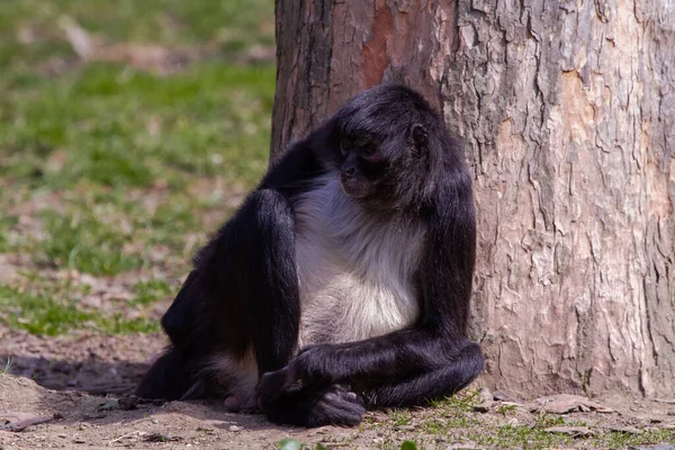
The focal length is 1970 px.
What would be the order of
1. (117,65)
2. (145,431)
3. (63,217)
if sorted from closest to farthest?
1. (145,431)
2. (63,217)
3. (117,65)

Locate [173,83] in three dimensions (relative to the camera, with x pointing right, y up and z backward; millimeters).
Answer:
(-2071, 1787, -24969)

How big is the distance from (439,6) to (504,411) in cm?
226

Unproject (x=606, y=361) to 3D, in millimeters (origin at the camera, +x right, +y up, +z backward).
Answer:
(1556, -790, -11398)

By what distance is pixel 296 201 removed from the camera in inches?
442

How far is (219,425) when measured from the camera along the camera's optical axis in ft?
33.7

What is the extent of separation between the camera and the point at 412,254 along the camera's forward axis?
424 inches

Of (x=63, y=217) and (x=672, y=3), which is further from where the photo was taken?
(x=63, y=217)

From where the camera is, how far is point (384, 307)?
10.7 metres

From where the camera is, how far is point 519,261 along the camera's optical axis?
36.6 ft

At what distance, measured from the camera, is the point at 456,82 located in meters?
11.0

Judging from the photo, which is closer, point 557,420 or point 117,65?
point 557,420

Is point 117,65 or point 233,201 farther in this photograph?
point 117,65

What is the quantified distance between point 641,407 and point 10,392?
3.61m

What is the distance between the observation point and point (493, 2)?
1080 cm

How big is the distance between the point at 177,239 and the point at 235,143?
12.6ft

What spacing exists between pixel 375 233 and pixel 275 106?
2.16 m

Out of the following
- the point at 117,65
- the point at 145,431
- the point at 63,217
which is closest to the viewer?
the point at 145,431

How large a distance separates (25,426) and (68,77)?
16655 millimetres

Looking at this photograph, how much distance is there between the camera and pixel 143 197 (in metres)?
20.3

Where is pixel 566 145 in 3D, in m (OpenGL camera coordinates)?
(1.28, 0.44, -11.02)

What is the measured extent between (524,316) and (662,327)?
3.30ft

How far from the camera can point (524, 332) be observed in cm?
1126
